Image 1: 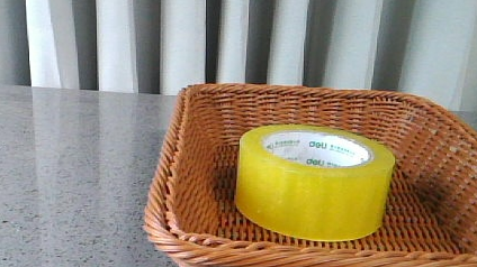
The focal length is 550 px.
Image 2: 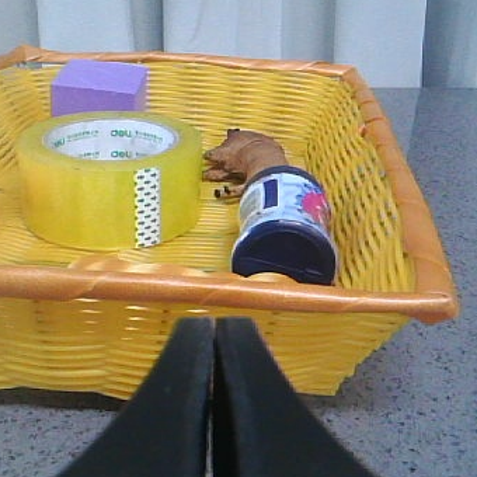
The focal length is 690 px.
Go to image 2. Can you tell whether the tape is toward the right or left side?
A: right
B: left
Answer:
B
